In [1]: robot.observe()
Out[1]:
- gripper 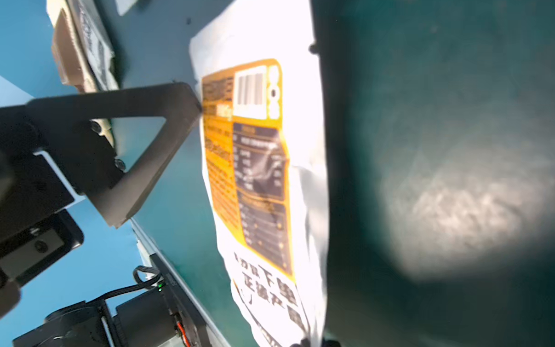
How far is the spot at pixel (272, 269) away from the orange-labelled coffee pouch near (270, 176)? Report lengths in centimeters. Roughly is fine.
3 cm
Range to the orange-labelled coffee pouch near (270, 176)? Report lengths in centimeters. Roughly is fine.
10 cm
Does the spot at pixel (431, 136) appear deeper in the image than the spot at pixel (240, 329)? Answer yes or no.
no
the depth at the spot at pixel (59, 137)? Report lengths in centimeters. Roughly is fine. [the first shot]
15 cm
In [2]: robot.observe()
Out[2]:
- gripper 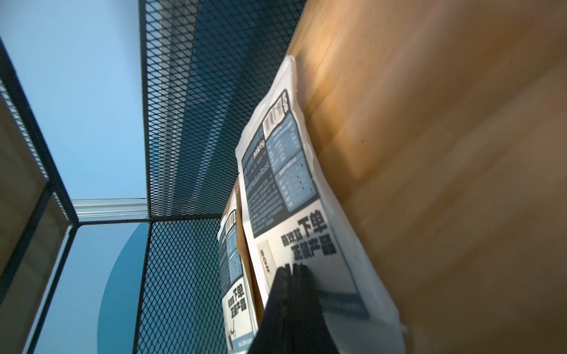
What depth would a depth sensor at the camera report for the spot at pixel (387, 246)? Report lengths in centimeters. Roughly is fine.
7 cm
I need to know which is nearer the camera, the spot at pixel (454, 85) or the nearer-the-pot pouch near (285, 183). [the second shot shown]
the spot at pixel (454, 85)
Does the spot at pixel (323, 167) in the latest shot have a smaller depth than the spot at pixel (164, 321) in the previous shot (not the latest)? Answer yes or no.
yes
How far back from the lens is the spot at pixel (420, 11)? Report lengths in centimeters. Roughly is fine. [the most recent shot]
6 cm
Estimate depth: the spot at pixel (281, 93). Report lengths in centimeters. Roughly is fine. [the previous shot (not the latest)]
9 cm
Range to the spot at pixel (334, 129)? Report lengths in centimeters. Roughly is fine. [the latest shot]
9 cm
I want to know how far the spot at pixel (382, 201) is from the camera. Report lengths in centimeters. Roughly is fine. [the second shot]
7 cm
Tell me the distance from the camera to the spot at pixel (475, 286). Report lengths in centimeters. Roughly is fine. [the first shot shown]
6 cm
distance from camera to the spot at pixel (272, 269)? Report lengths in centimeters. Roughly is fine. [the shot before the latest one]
11 cm
